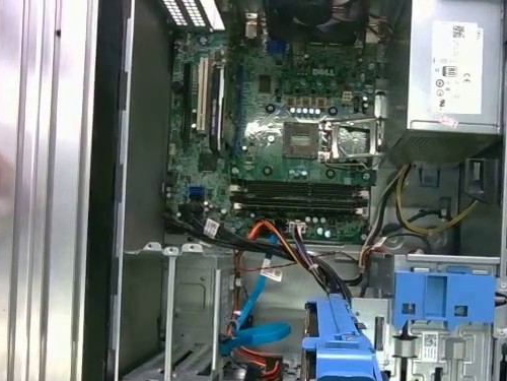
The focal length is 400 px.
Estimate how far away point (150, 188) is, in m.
0.418
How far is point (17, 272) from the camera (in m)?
0.497
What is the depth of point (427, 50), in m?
0.338
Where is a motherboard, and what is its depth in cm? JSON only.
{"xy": [274, 136], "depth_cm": 48.0}
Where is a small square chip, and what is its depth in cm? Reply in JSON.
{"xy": [300, 136], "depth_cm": 47.9}
